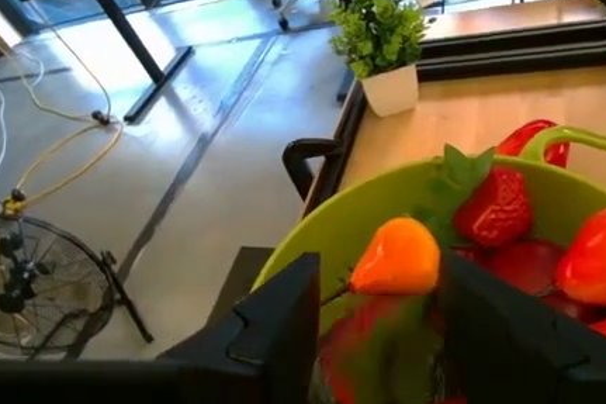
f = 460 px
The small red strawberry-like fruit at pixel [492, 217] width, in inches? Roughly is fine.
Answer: 1 in.
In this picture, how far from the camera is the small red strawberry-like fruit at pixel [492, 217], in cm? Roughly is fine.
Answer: 17 cm.
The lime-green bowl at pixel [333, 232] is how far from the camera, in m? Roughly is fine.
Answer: 0.20 m.
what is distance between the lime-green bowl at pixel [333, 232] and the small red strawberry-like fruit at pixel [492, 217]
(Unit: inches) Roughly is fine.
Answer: 3 in.
